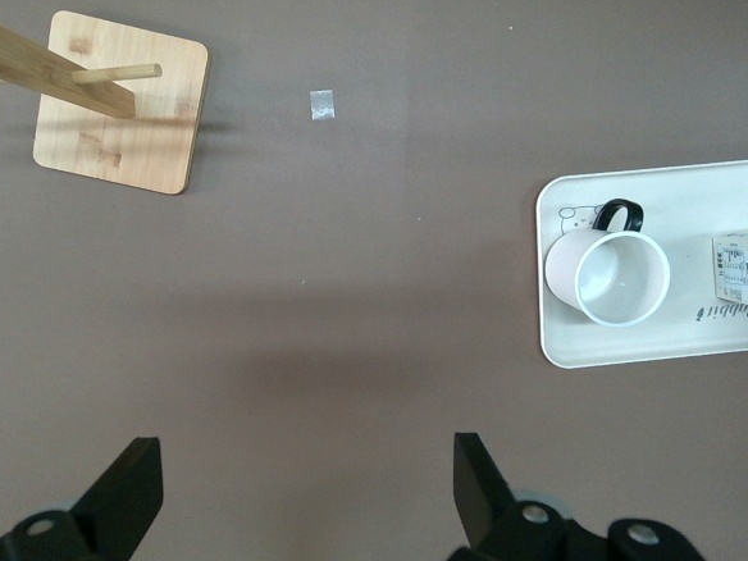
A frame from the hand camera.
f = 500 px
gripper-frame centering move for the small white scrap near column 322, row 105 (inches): left: 0.5 / up: 7.6
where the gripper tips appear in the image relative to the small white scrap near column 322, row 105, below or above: below
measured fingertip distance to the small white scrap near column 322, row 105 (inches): 17.0
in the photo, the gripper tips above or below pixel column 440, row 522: above
